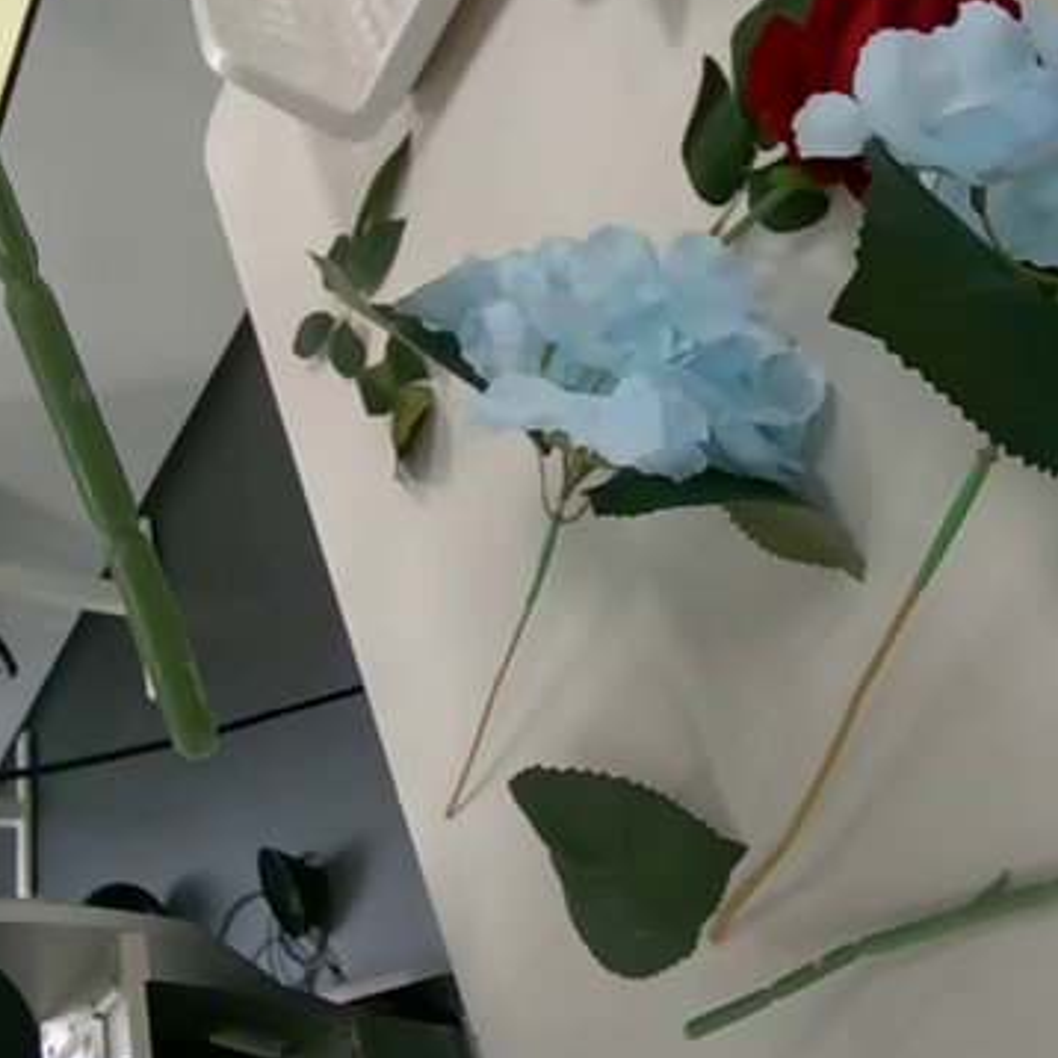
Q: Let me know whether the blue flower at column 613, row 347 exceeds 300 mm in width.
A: no
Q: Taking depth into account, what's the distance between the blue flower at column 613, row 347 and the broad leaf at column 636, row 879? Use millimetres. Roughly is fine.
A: 190 mm
